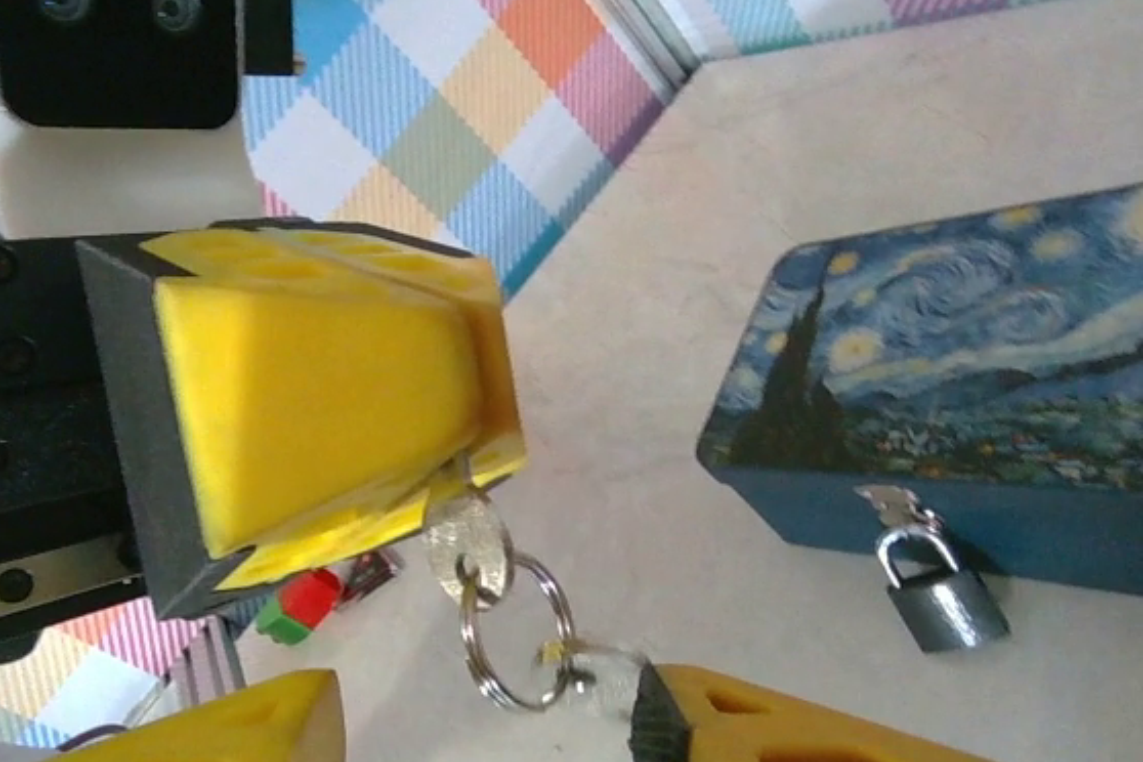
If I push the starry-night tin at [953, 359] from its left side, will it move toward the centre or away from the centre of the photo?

Away from the centre

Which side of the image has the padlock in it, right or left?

Right

